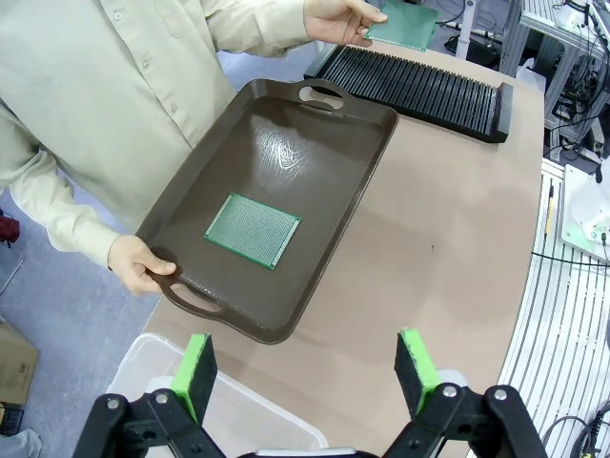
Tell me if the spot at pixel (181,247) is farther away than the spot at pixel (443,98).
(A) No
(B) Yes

A

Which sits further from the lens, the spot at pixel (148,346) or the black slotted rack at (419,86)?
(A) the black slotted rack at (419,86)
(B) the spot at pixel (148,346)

A

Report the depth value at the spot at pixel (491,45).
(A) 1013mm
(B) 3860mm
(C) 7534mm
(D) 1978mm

D

